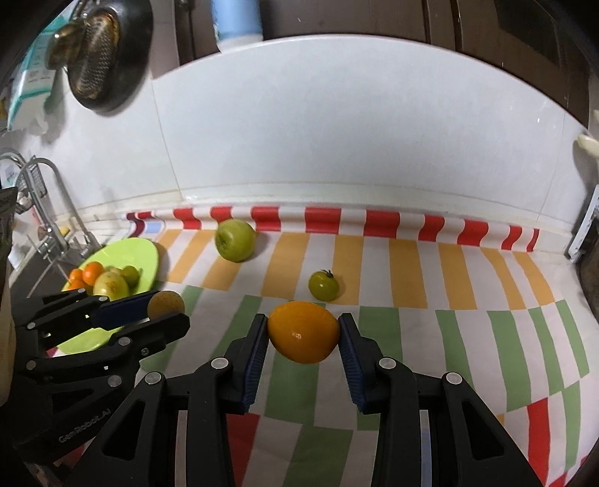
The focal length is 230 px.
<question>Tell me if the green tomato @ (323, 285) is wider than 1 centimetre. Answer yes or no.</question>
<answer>yes</answer>
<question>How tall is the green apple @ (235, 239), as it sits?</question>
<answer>Its top is 4 centimetres up.</answer>
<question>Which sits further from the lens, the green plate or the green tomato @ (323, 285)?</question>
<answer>The green plate, it's more distant.</answer>
